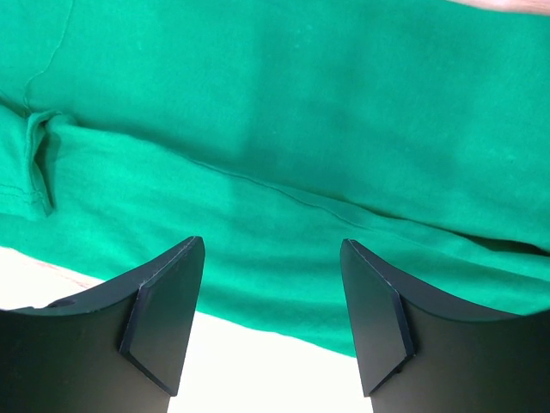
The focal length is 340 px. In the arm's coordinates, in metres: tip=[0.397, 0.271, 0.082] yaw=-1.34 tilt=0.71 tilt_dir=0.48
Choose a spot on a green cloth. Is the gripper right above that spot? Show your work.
Green cloth: at (276, 129)
Going straight down, the gripper lands at: (290, 219)
Offset right in the picture ≈ -0.009 m
Offset up in the picture ≈ 0.053 m
Picture right, in the arm's axes = (cos(yaw), sin(yaw)) = (cos(-1.34), sin(-1.34)) = (0.229, -0.973)
Picture up, in the arm's axes = (-sin(yaw), cos(yaw)) = (0.973, 0.229)
Move = offset right · picture right + offset up · picture up = -0.009 · (0.229, -0.973) + 0.053 · (0.973, 0.229) = (0.050, 0.021) m
Target = tip + move = (0.397, 0.271) + (0.050, 0.021) = (0.447, 0.292) m
Distance to move = √(0.050² + 0.021²) = 0.054 m
Lined up (within 0.02 m)? 0.054 ≥ 0.02, so no
